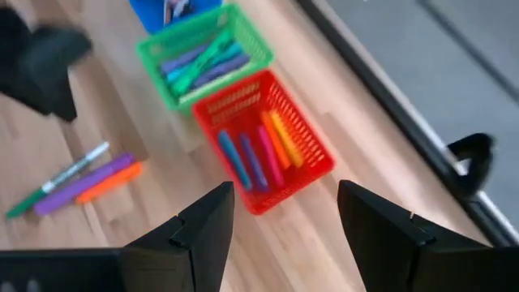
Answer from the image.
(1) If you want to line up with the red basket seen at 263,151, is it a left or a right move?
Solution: left
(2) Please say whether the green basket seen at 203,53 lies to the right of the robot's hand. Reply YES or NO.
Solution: NO
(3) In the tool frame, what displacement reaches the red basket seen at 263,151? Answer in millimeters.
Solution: left 11; down 76; forward 234
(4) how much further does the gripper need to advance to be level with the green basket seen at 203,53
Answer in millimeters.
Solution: 294
